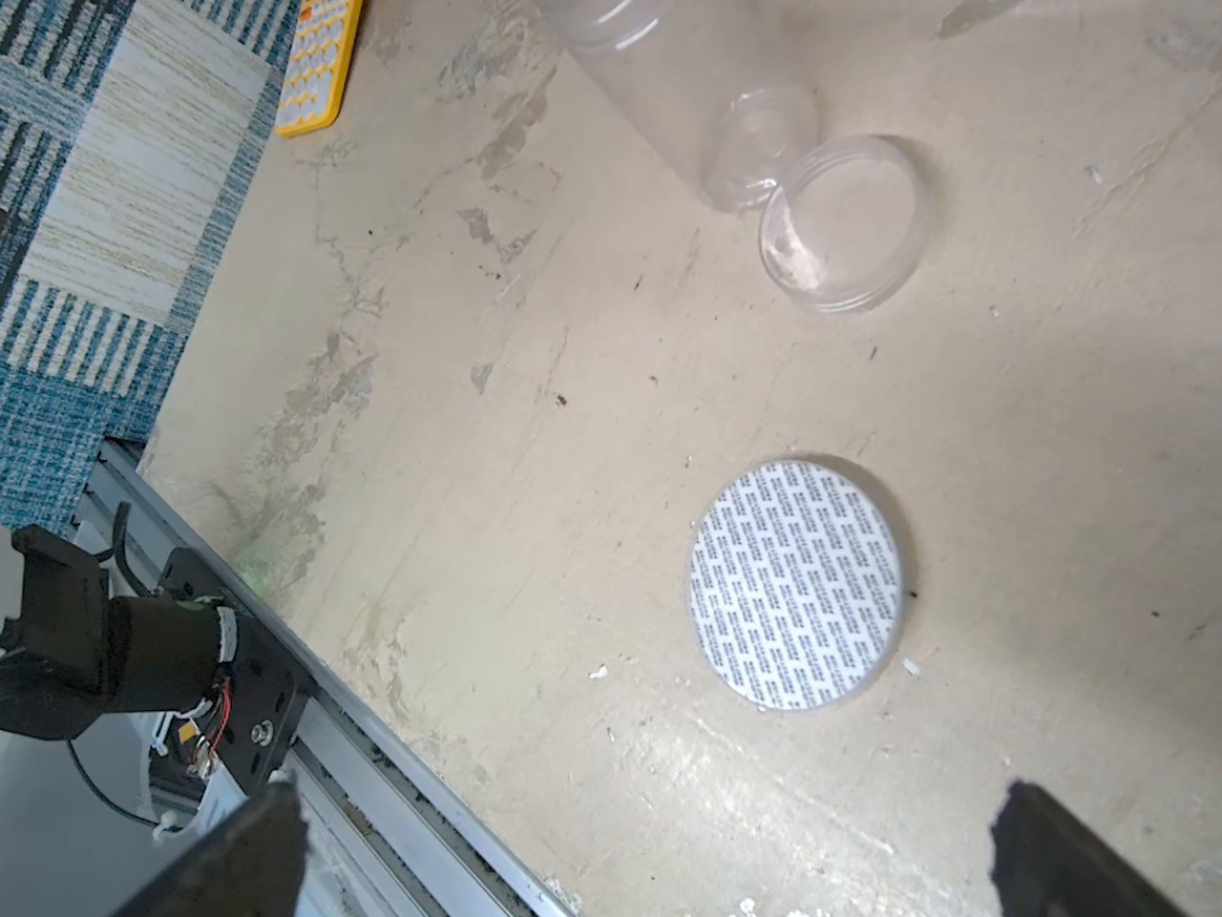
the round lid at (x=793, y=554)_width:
8.2 cm
